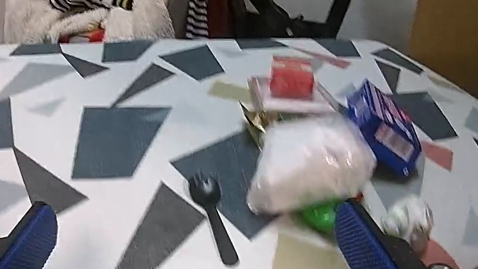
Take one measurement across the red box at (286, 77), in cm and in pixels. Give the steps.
Actual size: about 5.6 cm
Edges: (270, 76), (314, 80)
Size in pixels = sqrt((314 - 270)^2 + (80 - 76)^2) = 44 px
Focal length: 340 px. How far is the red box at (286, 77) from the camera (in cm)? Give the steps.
Depth = focal length * actual size / size in pixels = 340 * 5.6 / 44 = 43.3 cm
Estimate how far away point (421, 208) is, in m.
0.233
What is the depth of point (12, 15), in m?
0.927
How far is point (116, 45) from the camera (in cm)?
66.2
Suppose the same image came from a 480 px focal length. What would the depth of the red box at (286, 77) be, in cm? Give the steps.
Depth = focal length * actual size / size in pixels = 480 * 5.6 / 44 = 61.1 cm
